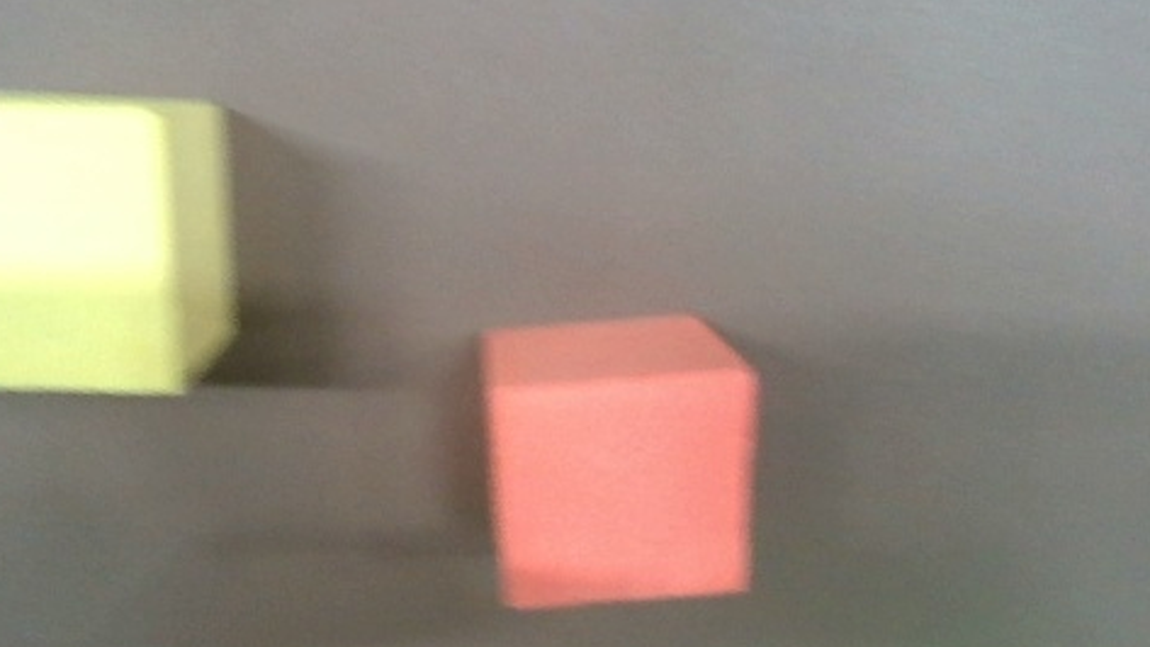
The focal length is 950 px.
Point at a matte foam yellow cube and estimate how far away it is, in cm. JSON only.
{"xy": [52, 234], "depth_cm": 20.1}
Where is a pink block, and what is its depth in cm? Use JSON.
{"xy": [618, 422], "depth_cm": 22.5}
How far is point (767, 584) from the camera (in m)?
0.30
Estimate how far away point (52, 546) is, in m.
0.28
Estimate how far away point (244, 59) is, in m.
0.25
